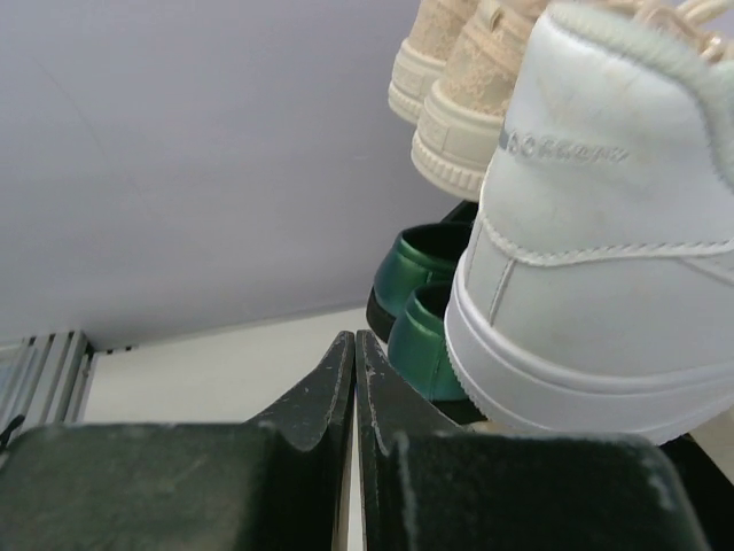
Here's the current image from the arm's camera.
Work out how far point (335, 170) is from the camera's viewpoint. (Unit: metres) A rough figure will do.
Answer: 0.66
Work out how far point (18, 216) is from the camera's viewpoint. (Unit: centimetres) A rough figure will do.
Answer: 60
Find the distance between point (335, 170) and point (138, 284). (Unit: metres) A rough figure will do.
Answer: 0.36
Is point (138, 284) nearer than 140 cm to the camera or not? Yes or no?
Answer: yes
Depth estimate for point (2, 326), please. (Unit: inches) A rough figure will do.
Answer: 28
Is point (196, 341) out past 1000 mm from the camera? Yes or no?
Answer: no
